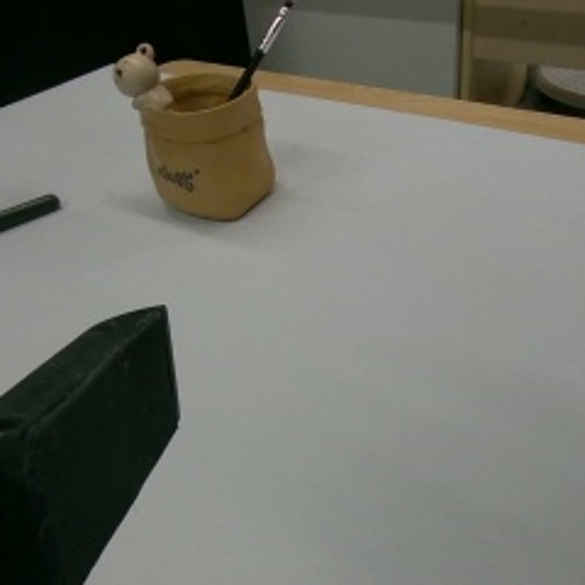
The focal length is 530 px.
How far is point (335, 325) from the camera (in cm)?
27.6
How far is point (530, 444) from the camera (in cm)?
21.6
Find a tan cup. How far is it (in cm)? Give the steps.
Location: (210, 164)
Edges: (190, 74), (223, 219)
Span in pixels = sqrt((223 - 190)**2 + (219 - 74)**2) = 149 px
Real span ~ 10.2 cm
Distance from the camera = focal length * real span / span in pixels = 530 * 10.2 / 149 = 36.3 cm
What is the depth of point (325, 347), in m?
0.265
